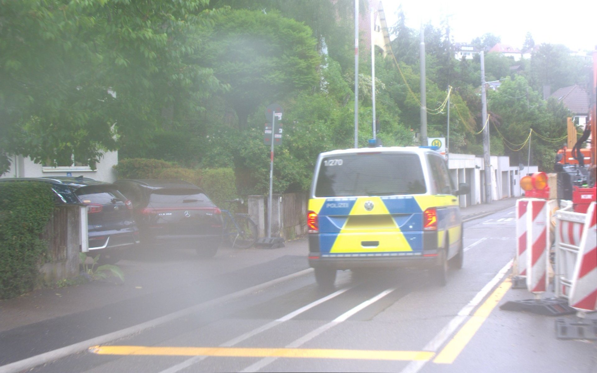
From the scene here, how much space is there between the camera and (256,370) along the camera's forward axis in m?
8.65

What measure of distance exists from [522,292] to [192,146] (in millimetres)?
15367

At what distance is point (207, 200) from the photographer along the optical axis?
1932 cm

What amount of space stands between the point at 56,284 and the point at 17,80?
3.31 metres

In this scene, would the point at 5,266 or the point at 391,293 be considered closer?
the point at 5,266

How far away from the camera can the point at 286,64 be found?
26106 millimetres

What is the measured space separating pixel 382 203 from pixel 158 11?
3.83 meters

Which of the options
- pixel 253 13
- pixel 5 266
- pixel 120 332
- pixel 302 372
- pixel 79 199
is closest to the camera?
pixel 302 372

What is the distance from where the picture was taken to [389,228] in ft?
45.3

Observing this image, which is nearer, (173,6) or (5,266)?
(5,266)

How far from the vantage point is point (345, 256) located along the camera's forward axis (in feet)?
45.7

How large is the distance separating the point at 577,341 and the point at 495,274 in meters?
7.27

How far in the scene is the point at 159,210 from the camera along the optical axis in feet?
62.4

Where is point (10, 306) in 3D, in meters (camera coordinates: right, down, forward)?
(-3.37, 1.45, 12.56)

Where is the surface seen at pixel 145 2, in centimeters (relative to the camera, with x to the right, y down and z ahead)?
(-194, -229, 1365)

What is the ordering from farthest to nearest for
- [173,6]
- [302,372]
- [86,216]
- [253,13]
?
[253,13], [86,216], [173,6], [302,372]

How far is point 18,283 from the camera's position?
522 inches

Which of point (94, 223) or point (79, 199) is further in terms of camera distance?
point (79, 199)

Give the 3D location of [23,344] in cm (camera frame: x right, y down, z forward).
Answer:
(-257, 151, 1003)

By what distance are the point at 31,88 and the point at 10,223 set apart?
177 centimetres

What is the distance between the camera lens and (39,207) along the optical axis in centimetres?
1373

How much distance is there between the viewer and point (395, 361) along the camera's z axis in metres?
8.98

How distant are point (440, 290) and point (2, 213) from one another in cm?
566
